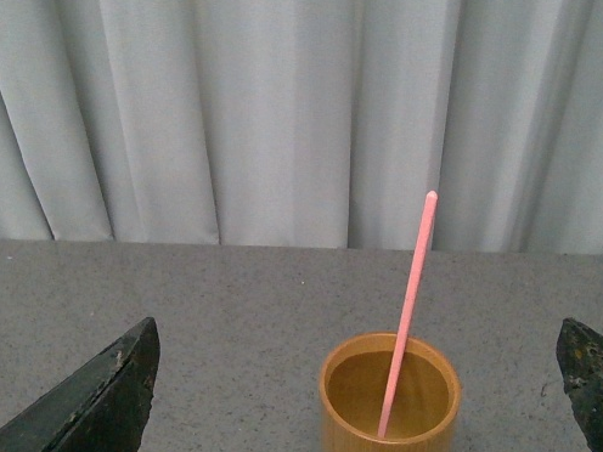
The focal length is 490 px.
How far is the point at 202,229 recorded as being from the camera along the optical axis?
0.636m

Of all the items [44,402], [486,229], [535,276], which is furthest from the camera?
[486,229]

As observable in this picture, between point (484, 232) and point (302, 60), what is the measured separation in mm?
336

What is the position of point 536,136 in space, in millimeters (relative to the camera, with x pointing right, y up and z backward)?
(280, 106, -568)

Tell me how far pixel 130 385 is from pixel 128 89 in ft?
1.657

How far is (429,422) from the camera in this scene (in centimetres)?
31.9

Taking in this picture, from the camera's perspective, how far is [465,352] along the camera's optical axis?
1.560 feet

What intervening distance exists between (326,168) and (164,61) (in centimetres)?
21.6

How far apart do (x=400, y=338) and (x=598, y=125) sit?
0.444 meters

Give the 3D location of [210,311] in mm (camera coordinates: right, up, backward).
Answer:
(-99, -94, -532)

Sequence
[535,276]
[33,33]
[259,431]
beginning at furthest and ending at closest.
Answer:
1. [535,276]
2. [33,33]
3. [259,431]

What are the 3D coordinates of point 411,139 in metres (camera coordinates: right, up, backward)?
(0.129, 0.102, -0.565)

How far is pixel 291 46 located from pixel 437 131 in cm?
19.0

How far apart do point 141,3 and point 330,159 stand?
0.855ft

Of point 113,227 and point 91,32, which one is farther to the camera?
point 113,227

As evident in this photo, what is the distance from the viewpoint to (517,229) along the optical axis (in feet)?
2.127

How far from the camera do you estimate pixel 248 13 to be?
503 millimetres

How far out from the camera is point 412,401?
0.332m

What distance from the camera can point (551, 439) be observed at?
39.2cm

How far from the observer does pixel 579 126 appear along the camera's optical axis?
0.589 meters

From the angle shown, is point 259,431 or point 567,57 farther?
point 567,57

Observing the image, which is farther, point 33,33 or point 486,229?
point 486,229

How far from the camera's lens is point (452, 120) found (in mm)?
577
